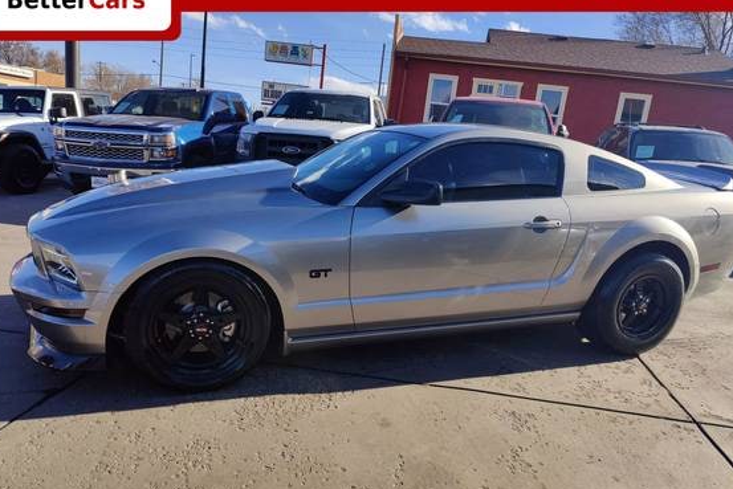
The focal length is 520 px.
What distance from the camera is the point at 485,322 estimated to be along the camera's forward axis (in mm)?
3491

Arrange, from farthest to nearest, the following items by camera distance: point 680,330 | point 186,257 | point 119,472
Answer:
point 680,330, point 186,257, point 119,472

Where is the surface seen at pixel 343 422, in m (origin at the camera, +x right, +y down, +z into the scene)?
(-0.12, 0.96, 2.81)

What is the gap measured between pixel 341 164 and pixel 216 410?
177 centimetres

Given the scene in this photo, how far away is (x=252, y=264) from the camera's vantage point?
113 inches

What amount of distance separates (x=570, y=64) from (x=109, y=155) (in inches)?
645

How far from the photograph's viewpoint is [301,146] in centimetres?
692

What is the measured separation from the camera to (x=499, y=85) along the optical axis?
18.4 m

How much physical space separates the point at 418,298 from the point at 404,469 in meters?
1.07

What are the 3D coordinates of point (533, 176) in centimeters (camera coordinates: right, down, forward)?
(112, -45, 353)

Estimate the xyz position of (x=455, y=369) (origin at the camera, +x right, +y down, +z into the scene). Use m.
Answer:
(0.59, 0.83, 3.47)

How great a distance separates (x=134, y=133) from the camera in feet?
22.9

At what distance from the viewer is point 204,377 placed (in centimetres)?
298

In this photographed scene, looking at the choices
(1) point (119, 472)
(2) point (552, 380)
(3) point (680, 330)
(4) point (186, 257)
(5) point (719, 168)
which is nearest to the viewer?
(1) point (119, 472)

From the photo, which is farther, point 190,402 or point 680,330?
point 680,330

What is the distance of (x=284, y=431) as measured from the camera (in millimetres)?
2694

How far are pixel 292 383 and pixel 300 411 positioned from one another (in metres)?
0.31

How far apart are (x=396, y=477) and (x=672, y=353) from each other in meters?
2.73

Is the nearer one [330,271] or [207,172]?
[330,271]

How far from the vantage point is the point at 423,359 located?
358 cm

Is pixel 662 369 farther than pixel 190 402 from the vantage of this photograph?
Yes

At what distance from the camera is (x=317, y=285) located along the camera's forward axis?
3006mm

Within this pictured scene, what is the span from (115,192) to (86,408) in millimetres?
1278
